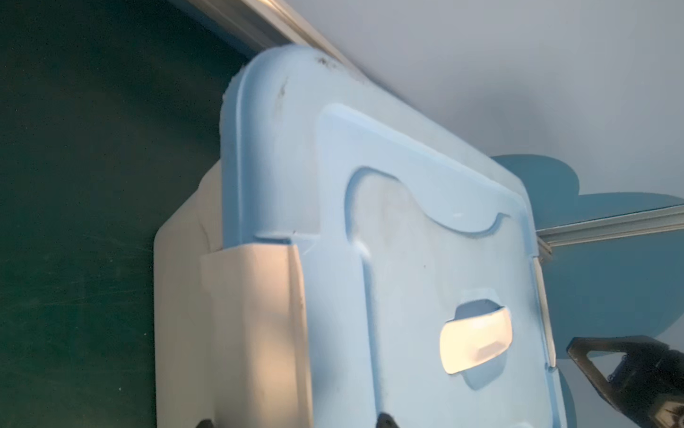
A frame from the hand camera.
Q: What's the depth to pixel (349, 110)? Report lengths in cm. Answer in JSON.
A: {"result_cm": 13.8}
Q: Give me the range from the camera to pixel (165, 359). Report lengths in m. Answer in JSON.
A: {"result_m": 0.181}
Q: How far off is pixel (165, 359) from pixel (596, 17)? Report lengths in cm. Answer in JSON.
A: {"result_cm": 43.3}
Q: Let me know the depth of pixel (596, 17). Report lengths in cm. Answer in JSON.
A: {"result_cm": 32.9}
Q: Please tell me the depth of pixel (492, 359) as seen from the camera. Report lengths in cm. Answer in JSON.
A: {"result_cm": 21.0}
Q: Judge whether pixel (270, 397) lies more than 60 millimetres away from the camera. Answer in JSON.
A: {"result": true}
